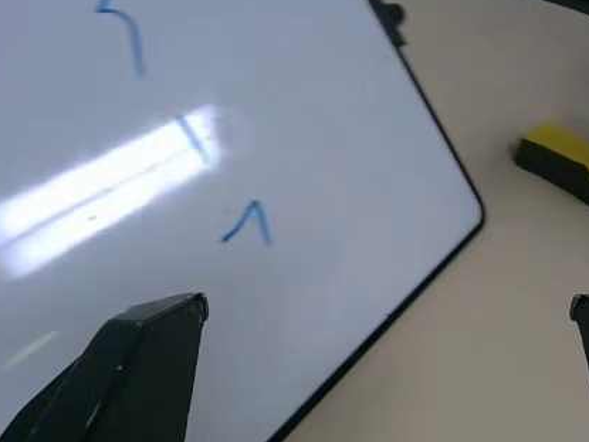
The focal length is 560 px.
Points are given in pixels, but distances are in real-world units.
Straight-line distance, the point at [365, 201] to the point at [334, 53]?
72 mm
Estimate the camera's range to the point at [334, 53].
270 mm
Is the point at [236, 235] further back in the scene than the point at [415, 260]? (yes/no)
no
